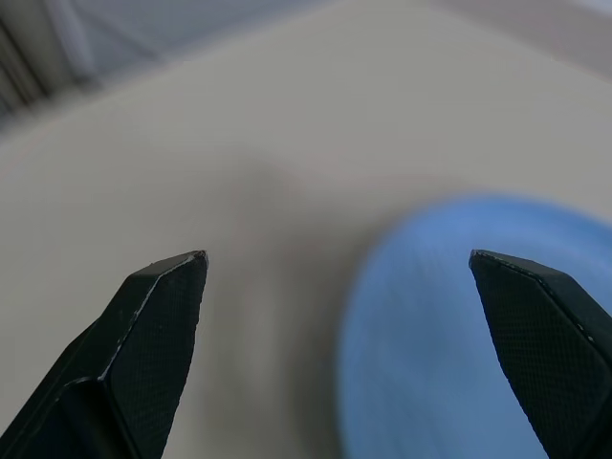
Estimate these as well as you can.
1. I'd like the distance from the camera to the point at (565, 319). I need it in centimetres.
I'd say 6.6 centimetres.
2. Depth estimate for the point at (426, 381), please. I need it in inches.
I'd estimate 5.5 inches.
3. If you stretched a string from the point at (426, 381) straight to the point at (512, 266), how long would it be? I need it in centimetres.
Roughly 7.2 centimetres.
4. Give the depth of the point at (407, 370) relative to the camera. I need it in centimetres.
It's about 14.0 centimetres away.
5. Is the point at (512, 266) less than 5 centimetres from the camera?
No.
